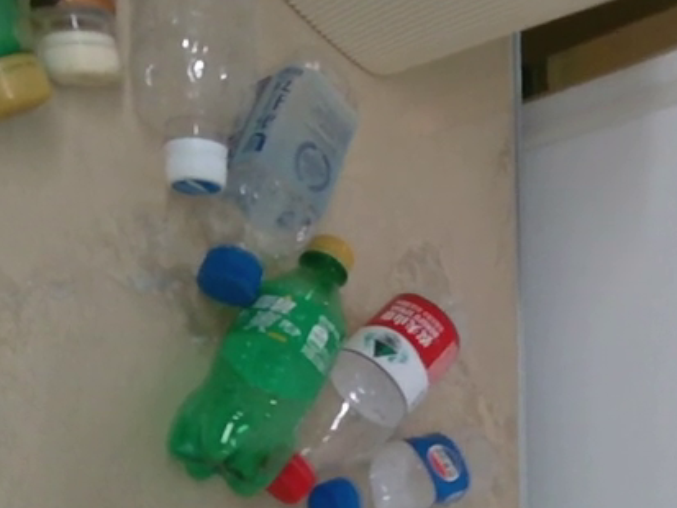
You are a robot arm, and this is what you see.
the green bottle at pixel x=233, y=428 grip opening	5.6 cm.
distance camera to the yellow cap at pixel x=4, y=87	25.4 cm.
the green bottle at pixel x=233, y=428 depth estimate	31.5 cm.
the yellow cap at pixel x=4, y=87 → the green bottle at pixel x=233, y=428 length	17.3 cm.
